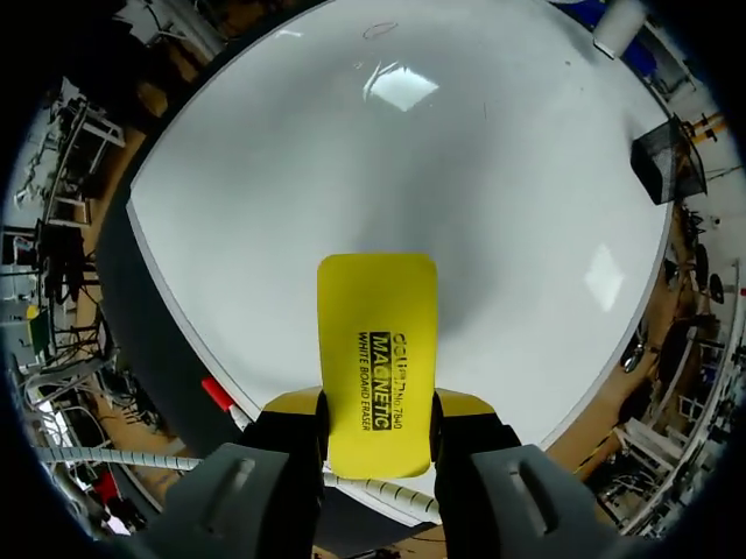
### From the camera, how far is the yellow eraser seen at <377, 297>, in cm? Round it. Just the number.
9

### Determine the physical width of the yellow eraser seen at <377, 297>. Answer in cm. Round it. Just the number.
4

